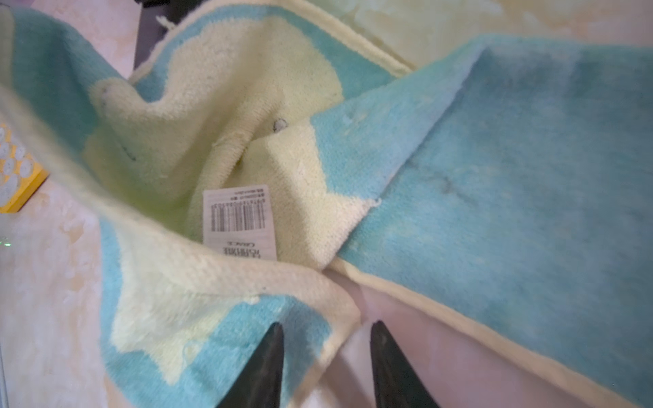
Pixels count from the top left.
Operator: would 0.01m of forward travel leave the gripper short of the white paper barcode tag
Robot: yes
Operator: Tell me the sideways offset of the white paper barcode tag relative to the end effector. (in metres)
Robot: 0.036 to the left
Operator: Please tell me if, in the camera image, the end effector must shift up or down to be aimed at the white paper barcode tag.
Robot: up
